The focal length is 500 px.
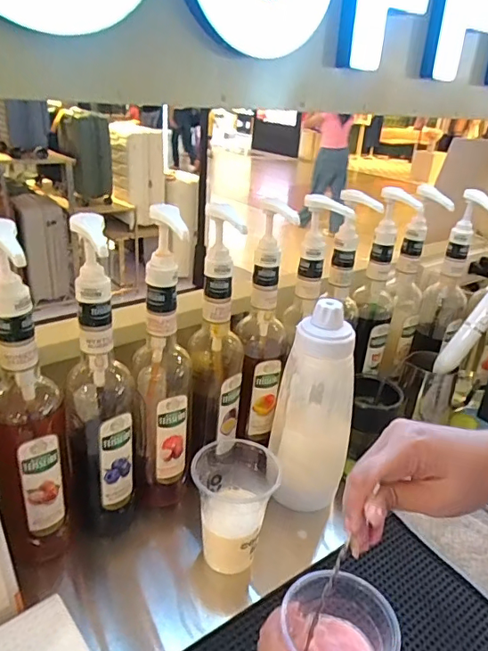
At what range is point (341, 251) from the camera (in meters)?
0.691

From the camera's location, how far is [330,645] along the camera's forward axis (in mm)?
431

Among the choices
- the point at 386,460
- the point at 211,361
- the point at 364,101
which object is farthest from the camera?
the point at 364,101

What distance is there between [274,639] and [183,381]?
0.280 meters

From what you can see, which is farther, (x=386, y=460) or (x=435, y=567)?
(x=435, y=567)

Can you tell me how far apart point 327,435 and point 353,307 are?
237mm

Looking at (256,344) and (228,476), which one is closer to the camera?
(228,476)

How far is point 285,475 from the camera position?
0.615 metres

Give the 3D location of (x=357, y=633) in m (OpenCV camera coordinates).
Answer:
(0.100, 0.270, 0.435)

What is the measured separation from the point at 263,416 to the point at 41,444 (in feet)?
0.976

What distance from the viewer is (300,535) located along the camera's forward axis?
1.966 feet

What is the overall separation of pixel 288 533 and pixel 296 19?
0.783 m

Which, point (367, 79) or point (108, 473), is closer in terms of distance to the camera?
point (108, 473)

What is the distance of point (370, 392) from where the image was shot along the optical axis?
29.39 inches

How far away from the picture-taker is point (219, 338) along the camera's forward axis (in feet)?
1.943

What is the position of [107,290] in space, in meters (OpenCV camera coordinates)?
(-0.131, -0.034, 0.473)

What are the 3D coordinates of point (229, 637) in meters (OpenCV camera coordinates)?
(-0.014, 0.302, 0.481)

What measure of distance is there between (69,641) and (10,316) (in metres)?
0.294

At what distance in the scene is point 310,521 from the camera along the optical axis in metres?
0.617

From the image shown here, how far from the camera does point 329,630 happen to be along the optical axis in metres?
0.439

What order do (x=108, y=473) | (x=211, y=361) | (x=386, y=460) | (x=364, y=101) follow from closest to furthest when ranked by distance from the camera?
(x=386, y=460) → (x=108, y=473) → (x=211, y=361) → (x=364, y=101)

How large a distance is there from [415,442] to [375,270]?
459 mm

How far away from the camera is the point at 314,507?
0.644 meters
